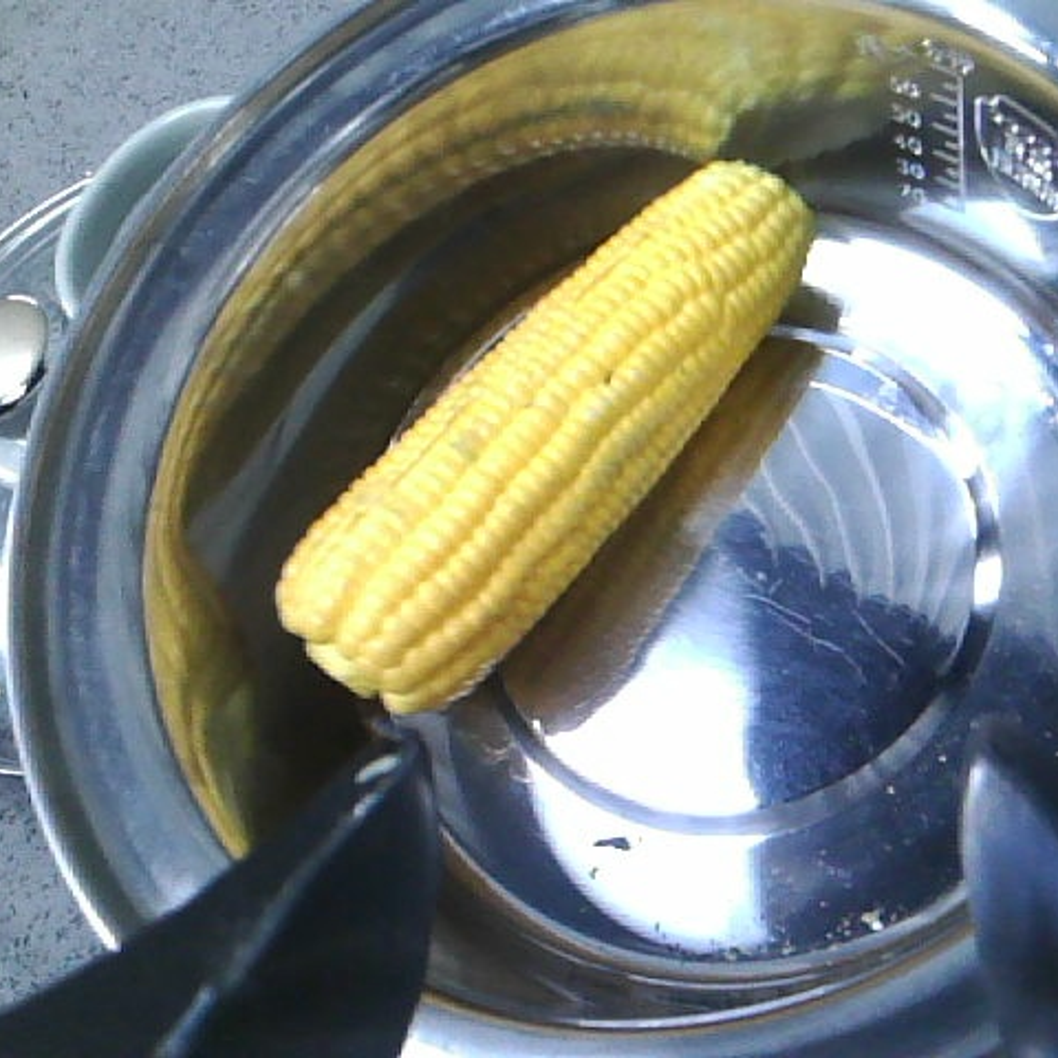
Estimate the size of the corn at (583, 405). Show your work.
Physical size ≈ 15.2 cm
Edges: (329, 673), (788, 190)
Size in pixels = √((788 - 329)² + (673 - 190)²) = 666 px
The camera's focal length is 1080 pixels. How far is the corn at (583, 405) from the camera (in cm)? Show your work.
Depth = focal length · physical size / size in pixels = 1080 · 15.2 / 666 = 24.6 cm
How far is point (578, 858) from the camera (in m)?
0.256
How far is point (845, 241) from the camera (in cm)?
28.2
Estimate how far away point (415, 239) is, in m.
0.259
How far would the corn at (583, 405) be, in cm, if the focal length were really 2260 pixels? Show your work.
Depth = focal length · physical size / size in pixels = 2260 · 15.2 / 666 = 51.6 cm
